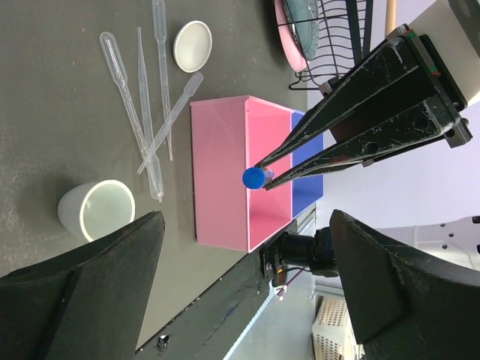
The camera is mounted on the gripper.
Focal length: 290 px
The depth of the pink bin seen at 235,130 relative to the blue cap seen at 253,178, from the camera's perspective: farther.
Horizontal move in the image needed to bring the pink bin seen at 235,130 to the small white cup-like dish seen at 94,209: left.
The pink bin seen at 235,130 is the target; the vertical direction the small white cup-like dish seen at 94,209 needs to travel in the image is up.
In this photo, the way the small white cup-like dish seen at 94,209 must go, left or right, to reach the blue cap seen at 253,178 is right.
